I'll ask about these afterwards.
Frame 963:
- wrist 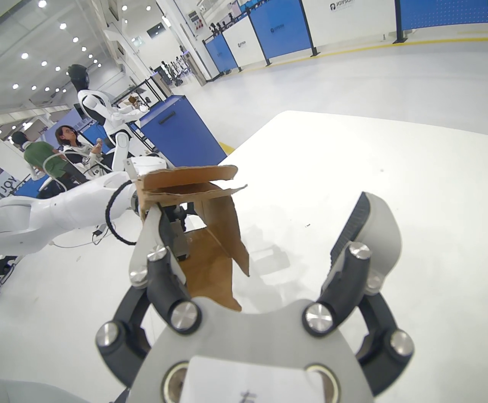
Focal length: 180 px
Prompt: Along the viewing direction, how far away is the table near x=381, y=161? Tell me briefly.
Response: Around 42.0 cm.

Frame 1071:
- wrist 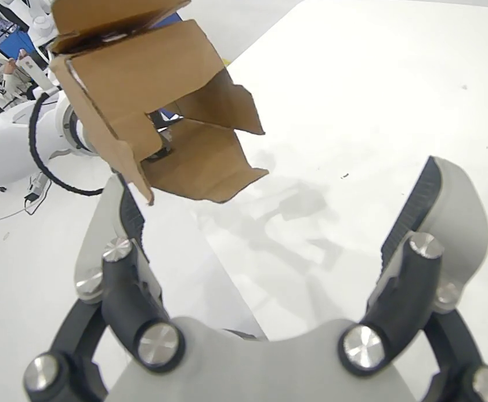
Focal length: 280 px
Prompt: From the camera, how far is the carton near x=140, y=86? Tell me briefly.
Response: 14.8 cm, roughly.

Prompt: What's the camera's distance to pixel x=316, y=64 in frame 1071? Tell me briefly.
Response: Pixel x=316, y=64 in frame 1071 sits about 51.7 cm away.

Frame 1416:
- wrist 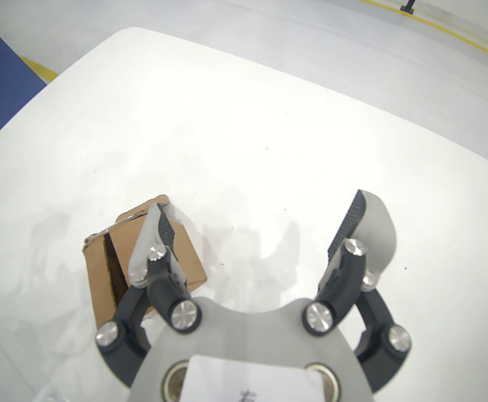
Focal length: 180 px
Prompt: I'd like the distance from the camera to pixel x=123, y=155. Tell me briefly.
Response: 29.2 cm.

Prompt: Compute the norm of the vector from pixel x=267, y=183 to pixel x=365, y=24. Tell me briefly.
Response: About 244.5 cm, straight-line.

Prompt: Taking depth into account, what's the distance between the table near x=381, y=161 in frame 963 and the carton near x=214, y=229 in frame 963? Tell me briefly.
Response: I'd say 42.1 cm.

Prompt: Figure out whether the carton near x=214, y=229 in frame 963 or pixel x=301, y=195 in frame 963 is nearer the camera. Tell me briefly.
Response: Closer: the carton near x=214, y=229 in frame 963

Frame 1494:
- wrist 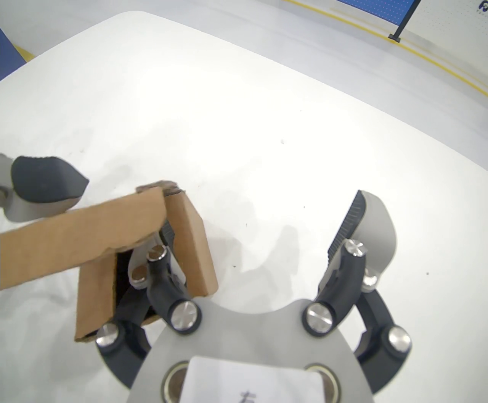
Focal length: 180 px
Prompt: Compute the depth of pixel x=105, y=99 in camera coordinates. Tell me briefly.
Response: 27.6 cm.

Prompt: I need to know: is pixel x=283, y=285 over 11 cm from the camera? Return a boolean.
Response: True

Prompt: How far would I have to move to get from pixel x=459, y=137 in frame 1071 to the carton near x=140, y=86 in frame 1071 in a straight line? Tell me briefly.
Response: Close to 37.1 cm.

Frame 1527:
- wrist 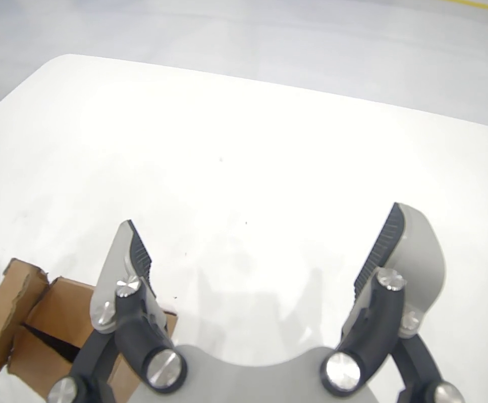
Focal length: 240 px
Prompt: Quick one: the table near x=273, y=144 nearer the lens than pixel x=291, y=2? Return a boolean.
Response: True

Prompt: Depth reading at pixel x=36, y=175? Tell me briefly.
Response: Looks like 35.2 cm.

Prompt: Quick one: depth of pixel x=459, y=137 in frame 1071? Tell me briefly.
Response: I'd estimate 32.3 cm.

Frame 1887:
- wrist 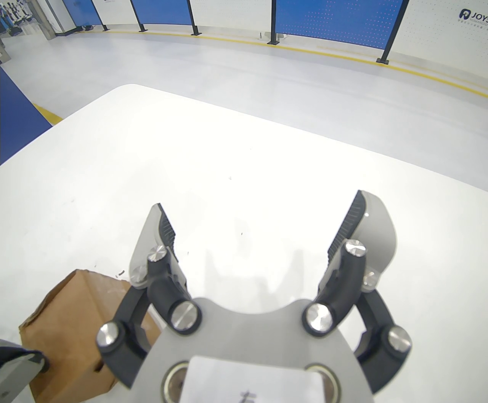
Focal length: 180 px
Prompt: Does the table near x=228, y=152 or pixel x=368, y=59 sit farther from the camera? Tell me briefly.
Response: I think pixel x=368, y=59.

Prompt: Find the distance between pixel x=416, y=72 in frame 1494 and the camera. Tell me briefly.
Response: Maybe 178.9 cm.

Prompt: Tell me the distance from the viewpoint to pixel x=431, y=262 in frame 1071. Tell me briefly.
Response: About 7.3 cm.

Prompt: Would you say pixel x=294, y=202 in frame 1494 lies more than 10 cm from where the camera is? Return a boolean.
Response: True

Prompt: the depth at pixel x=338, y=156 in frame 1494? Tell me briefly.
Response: About 27.0 cm from the camera.

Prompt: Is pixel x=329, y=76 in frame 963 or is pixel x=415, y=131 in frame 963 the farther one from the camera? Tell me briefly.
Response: Pixel x=329, y=76 in frame 963, I'd say.

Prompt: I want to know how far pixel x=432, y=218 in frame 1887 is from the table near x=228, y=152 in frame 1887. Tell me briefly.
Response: ~34.8 cm

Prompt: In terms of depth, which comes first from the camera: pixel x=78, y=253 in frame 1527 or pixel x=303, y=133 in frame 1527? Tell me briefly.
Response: It's pixel x=78, y=253 in frame 1527.

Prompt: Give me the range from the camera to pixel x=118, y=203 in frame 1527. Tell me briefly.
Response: It's 31.4 cm away.

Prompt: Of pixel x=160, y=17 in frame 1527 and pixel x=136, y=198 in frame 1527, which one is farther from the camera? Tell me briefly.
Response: Pixel x=160, y=17 in frame 1527 is the more distant one.

